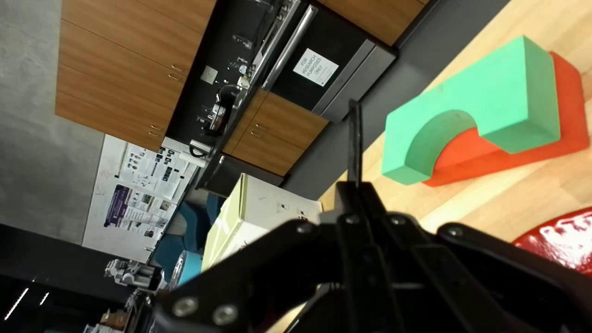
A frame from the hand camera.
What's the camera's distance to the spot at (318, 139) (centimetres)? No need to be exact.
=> 348
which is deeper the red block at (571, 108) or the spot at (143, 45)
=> spot at (143, 45)
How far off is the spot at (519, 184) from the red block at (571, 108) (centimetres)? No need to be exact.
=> 7
